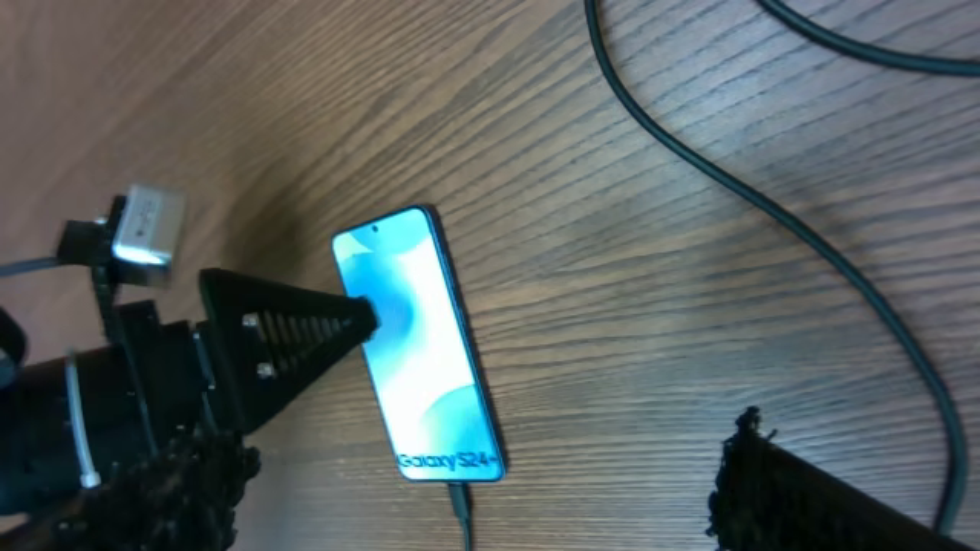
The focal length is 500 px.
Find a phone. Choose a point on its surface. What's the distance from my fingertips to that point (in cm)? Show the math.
Where the fingertips would meet: at (484, 455), depth ≈ 9.5 cm
Phone: at (389, 251), depth ≈ 27.7 cm
Forward = object depth − fingertip depth = 27.7 − 9.5 = 18.2 cm
Right of the fingertips ≈ -5.3 cm
Down from the fingertips ≈ -4.7 cm
Distance = √(forward² + right² + down²) = √(18.2² + (-5.3)² + (-4.7)²) = 19.5 cm
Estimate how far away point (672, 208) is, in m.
0.21
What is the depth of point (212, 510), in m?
0.08
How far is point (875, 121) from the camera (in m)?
0.18
